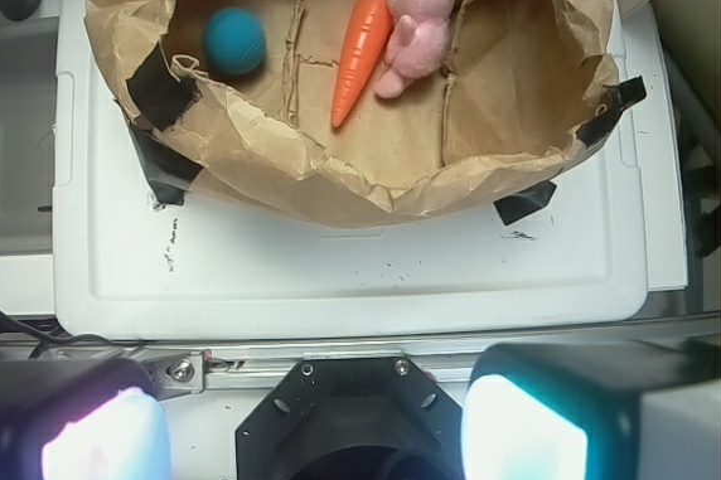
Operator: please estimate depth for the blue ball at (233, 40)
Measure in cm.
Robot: ~25.5 centimetres
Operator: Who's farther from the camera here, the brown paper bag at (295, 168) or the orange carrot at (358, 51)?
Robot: the orange carrot
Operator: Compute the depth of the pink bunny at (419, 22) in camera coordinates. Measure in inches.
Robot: ~9.7 inches
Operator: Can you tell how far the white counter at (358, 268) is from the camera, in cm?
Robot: ~27.9 centimetres
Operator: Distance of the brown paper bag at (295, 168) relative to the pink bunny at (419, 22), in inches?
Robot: ~6.0 inches
